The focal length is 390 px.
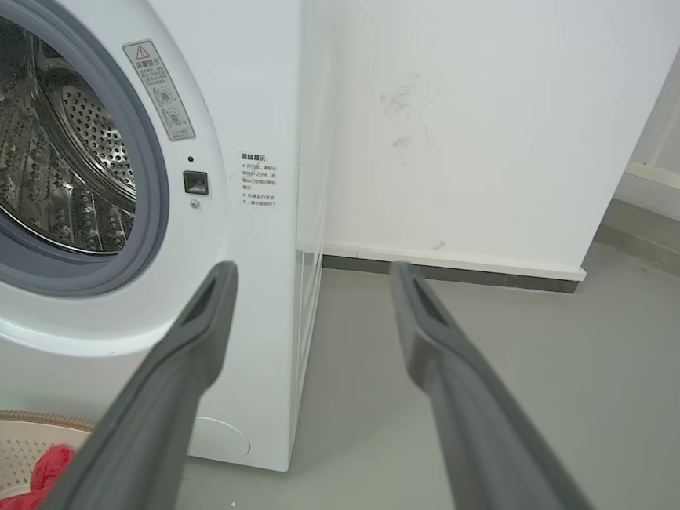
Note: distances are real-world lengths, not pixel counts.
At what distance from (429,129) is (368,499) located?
72.3cm

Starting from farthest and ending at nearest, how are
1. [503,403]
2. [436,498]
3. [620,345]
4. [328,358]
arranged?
[620,345]
[328,358]
[436,498]
[503,403]

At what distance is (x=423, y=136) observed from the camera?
2.881ft

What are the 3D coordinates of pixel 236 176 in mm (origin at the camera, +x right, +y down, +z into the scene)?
(-89, -67, 326)

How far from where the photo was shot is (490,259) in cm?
102.7

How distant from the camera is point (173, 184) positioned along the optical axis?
356mm

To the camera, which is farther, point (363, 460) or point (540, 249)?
point (540, 249)

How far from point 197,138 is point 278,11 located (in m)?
0.126

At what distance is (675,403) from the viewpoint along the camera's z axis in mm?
780

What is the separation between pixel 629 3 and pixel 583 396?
2.408 feet

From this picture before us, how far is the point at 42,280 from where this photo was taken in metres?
0.435

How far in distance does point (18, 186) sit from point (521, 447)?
80.5 centimetres

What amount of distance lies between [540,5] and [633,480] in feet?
2.743

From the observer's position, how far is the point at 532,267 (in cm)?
102.1

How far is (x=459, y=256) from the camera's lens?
3.382 ft

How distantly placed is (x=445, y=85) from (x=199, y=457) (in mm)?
832

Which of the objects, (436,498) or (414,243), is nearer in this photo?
(436,498)

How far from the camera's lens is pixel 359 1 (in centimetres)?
74.7

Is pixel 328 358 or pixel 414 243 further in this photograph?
pixel 414 243

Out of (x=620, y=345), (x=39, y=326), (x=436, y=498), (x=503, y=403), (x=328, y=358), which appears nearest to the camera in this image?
(x=503, y=403)

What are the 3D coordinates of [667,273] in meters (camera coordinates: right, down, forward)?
(0.958, 0.054, 1.183)

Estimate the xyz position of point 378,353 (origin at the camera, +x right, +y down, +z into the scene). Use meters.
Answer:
(0.081, 0.210, 0.838)

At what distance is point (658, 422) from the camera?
0.740 metres
